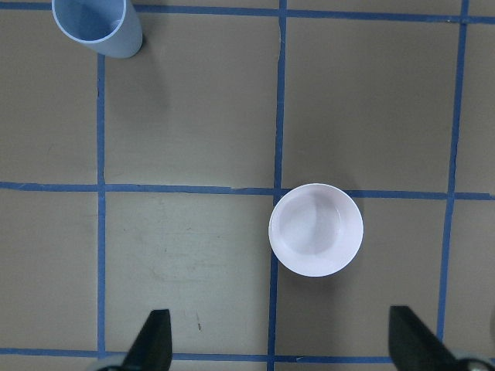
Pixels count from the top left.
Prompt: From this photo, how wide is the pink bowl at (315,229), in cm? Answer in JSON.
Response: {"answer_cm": 12.2}

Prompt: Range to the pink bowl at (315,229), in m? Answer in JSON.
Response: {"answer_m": 0.496}

